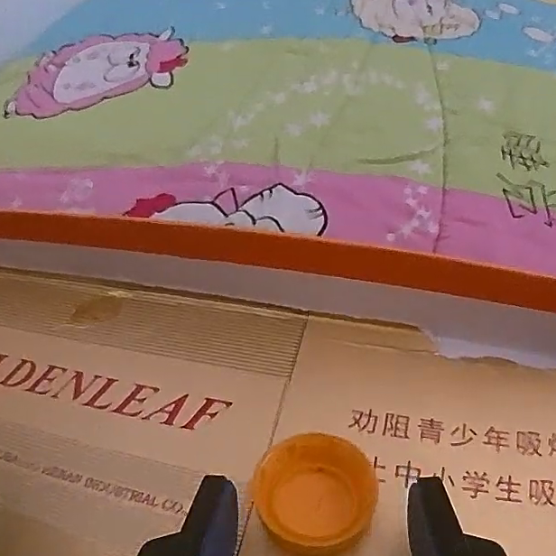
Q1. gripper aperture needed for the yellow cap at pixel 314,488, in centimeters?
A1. roughly 3.0 cm

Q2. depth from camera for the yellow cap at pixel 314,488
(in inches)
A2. roughly 5.4 in

